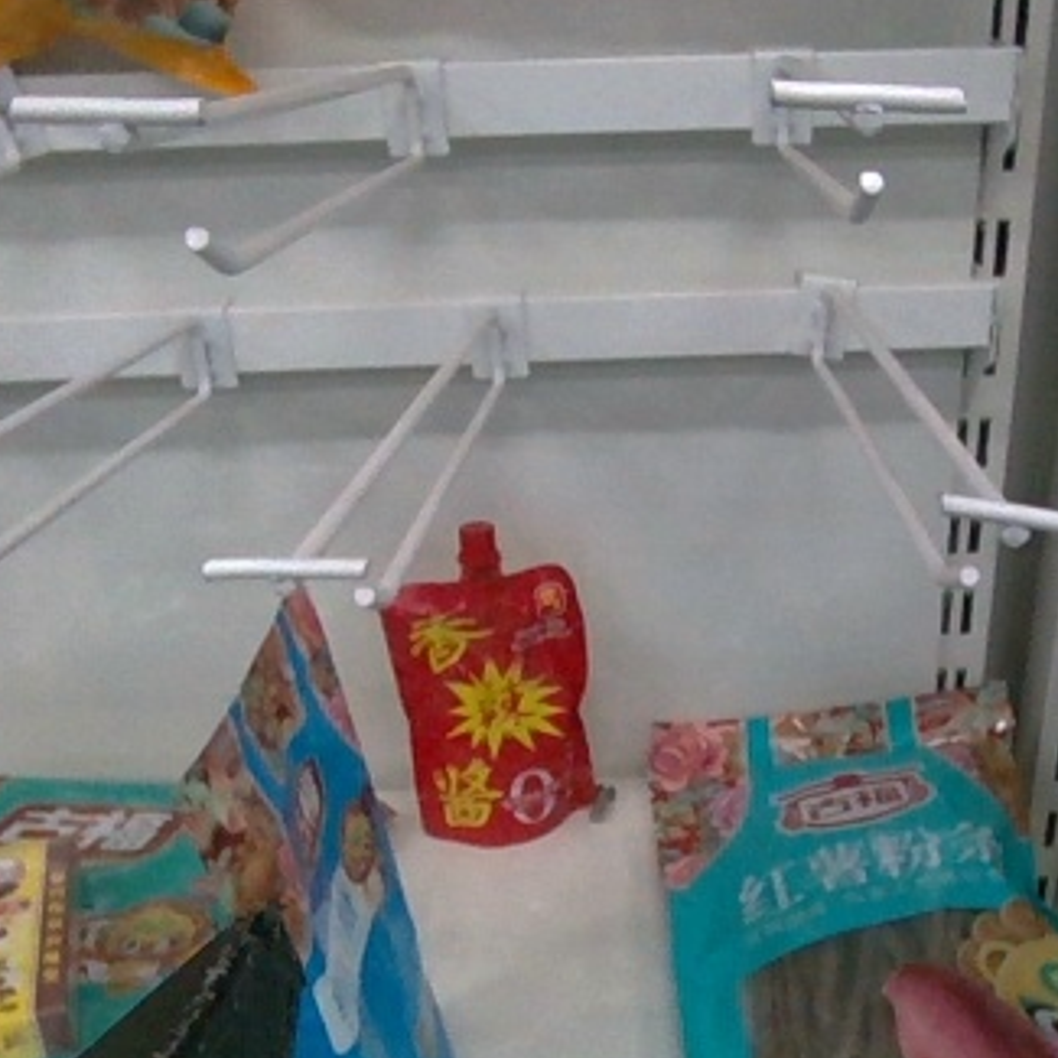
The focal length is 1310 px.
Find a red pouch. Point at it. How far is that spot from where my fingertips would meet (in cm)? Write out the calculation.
Where the fingertips would meet: at (819, 968), depth ≈ 10.0 cm
Red pouch: at (489, 642), depth ≈ 65.0 cm
Ahead = object depth - fingertip depth = 65.0 - 10.0 = 55.0 cm
Right of the fingertips ≈ -11.6 cm
Down from the fingertips ≈ -3.7 cm
Total distance = √(ahead² + right² + down²) = √(55.0² + (-11.6)² + (-3.7)²) = 56.3 cm
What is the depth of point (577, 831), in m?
0.71
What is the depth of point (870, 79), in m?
0.56
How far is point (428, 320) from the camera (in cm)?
58.9
